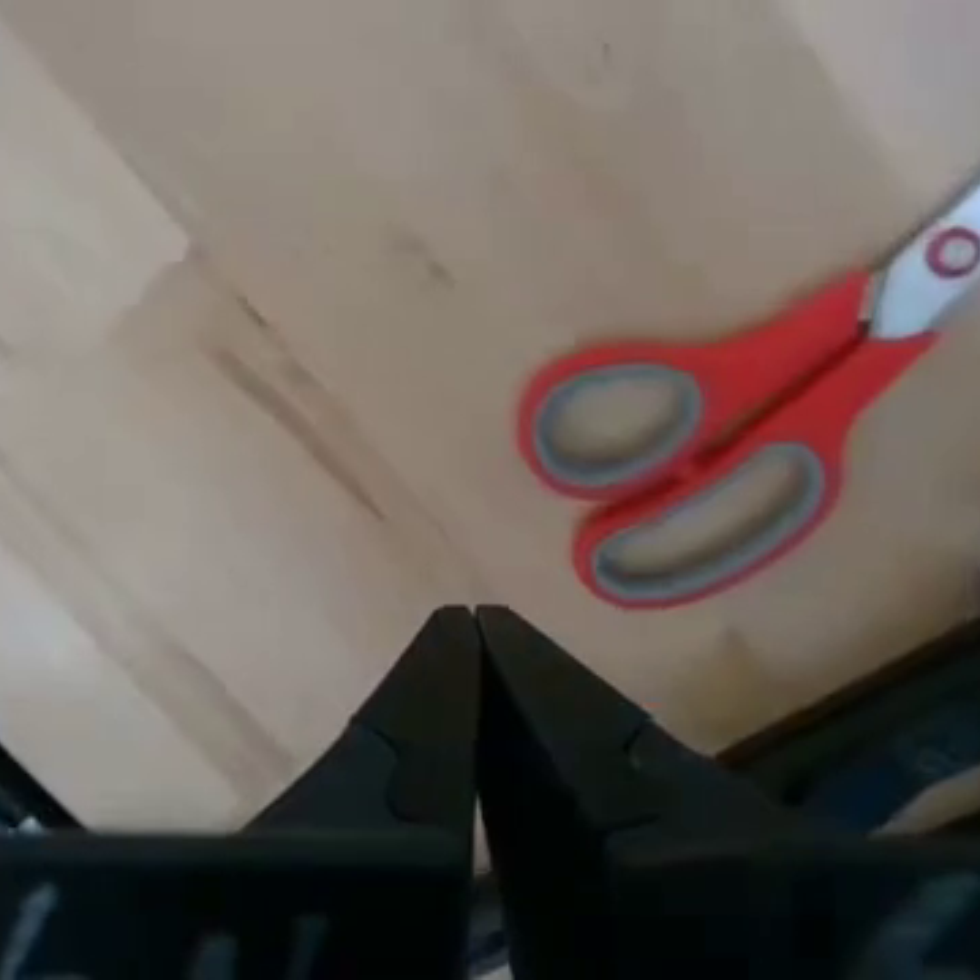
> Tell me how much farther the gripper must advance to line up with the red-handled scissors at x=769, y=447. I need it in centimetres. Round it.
12 cm.
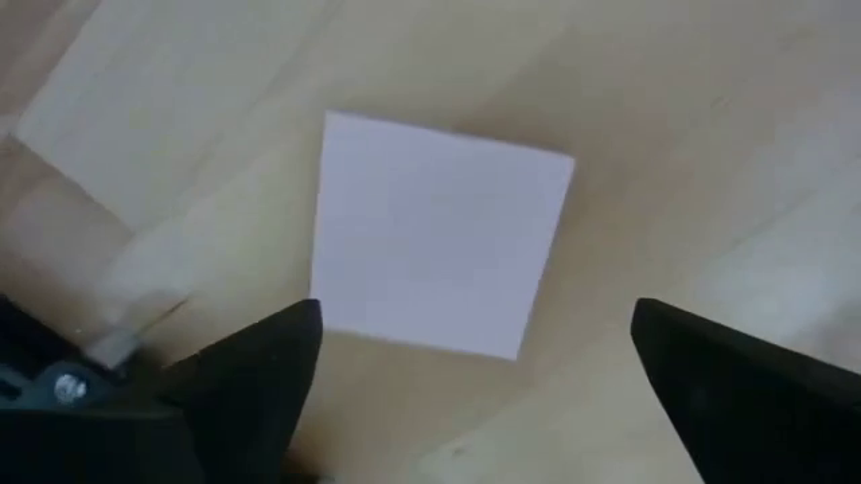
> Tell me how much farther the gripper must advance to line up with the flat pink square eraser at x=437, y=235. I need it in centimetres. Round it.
4 cm.
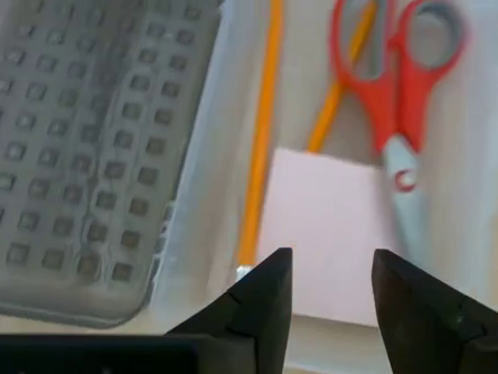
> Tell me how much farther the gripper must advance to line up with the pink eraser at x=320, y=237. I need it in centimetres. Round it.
6 cm.
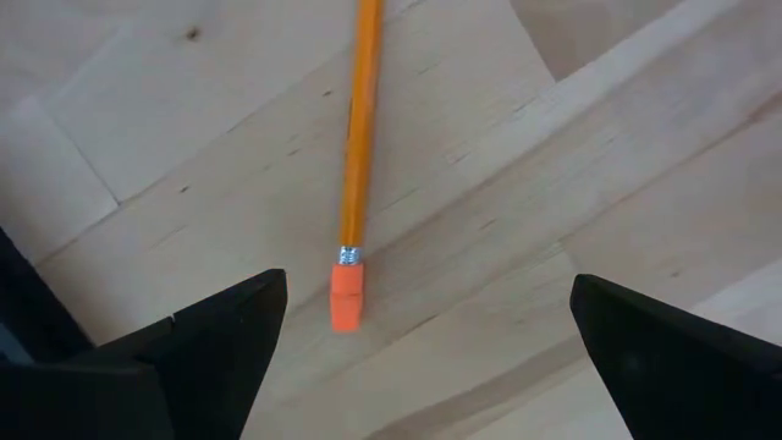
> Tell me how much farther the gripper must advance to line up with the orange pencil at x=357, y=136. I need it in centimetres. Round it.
3 cm.
